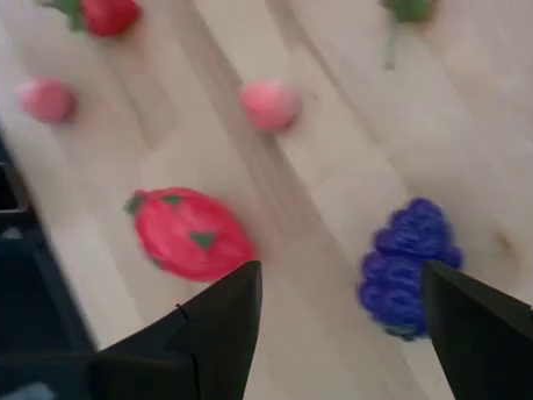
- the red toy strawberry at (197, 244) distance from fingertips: 10.0 centimetres
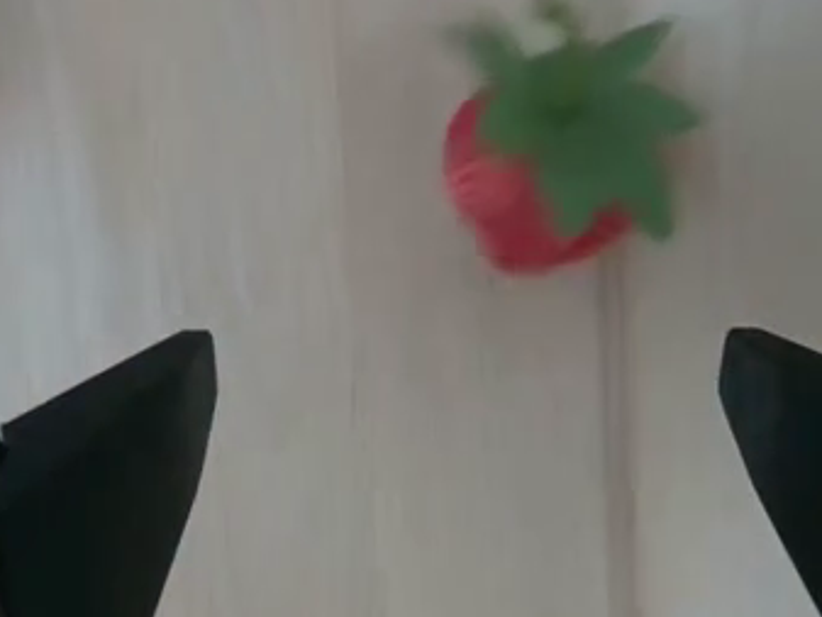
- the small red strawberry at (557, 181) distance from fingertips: 3.3 centimetres
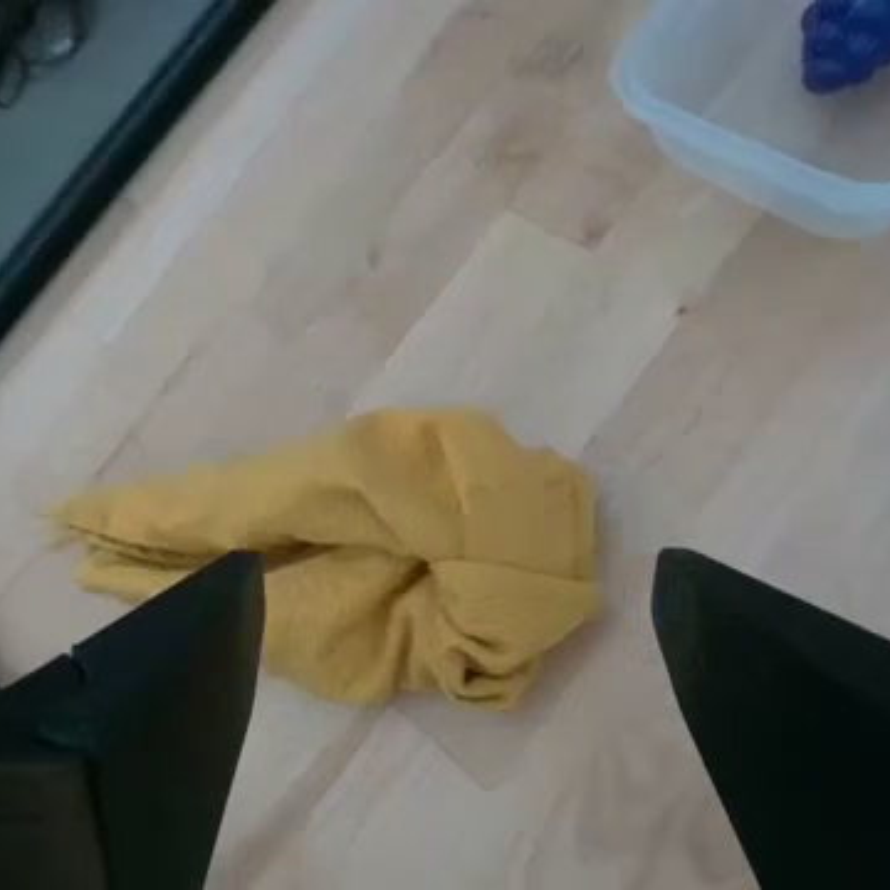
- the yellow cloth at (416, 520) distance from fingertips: 14.5 centimetres
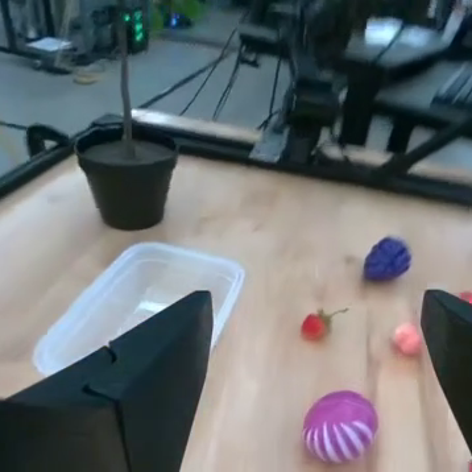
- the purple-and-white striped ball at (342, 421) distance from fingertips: 22.5 centimetres
